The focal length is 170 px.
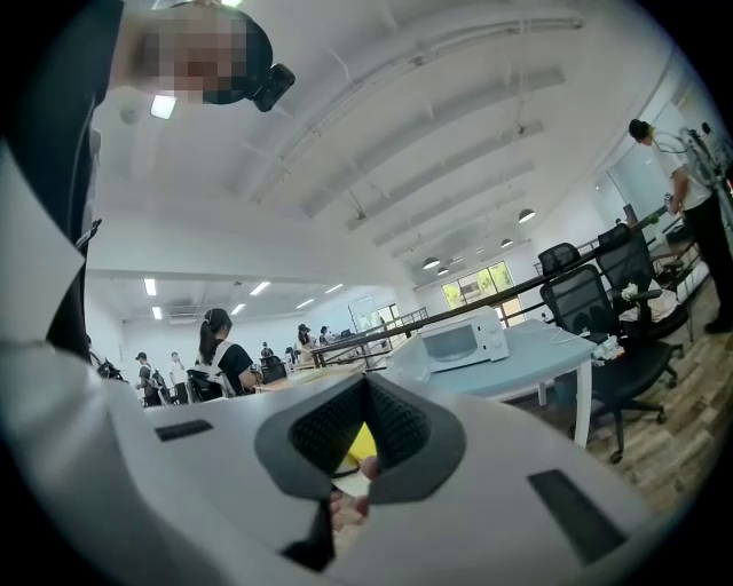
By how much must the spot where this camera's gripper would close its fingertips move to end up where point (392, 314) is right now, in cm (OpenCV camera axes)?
(81.9, 78.6, 534.2)

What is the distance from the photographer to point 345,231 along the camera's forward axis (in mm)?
4381

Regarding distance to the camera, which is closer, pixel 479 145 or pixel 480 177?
pixel 479 145

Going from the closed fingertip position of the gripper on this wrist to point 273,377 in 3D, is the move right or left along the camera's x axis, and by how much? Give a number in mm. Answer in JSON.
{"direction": "left", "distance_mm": 1293}

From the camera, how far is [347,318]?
17.167ft

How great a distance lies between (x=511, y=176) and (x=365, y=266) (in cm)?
494.5

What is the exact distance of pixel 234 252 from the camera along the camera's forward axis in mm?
1933

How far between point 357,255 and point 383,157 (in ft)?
8.48

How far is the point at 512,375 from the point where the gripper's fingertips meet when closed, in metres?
0.79

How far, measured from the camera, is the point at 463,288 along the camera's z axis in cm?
572.1

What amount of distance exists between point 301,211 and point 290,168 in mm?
1334

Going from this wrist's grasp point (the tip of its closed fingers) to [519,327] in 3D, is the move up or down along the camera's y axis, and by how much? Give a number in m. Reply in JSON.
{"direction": "down", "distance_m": 0.221}

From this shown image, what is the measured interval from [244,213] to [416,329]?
2.84m

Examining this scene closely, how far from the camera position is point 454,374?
782 mm

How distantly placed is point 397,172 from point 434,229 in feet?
9.53

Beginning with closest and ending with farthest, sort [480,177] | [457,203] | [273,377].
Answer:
[273,377]
[480,177]
[457,203]

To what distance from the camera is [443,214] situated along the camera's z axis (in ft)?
15.72

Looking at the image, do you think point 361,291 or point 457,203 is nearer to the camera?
point 457,203

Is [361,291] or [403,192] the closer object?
[403,192]

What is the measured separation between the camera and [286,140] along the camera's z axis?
158.2cm

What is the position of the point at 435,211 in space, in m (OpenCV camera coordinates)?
(2.017, -2.253, 4.630)

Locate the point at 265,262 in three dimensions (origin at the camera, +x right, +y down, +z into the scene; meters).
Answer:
(-1.489, -0.371, 2.310)

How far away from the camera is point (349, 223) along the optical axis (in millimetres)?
4423

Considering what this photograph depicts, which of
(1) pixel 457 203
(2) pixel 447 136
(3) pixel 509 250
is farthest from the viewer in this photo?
(3) pixel 509 250

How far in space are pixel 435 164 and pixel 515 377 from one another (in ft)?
13.50

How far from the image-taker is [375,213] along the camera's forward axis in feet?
13.46

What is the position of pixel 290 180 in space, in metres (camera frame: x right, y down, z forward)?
(-1.244, -1.755, 2.416)
